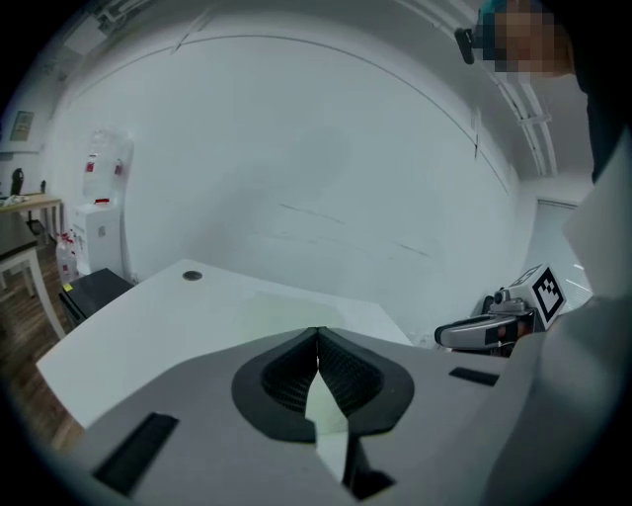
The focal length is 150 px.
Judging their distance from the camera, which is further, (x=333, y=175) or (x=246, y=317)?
(x=333, y=175)

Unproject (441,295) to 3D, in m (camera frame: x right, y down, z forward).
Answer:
(1.091, 0.359, 1.046)

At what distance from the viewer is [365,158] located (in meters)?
0.692

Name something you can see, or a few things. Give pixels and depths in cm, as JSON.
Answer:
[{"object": "folder", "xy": [286, 314], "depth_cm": 36.3}]

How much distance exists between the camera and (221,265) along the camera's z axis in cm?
75.0

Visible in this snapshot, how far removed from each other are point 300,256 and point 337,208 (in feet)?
1.049

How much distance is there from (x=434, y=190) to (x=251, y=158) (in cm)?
110.4

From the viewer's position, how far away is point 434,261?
93.3 centimetres

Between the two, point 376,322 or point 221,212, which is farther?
point 221,212

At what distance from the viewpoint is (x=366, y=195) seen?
0.748 meters

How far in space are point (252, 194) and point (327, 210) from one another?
0.385 metres

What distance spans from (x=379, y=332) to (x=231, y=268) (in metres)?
0.779

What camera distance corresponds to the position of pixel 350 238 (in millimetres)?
802

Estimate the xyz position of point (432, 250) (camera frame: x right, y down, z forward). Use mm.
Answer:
(821, -23, 903)

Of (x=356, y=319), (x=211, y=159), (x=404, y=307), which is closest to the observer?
(x=356, y=319)

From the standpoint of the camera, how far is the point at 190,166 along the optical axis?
578mm

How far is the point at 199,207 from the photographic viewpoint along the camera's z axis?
0.648 metres

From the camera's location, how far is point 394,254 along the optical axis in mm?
867
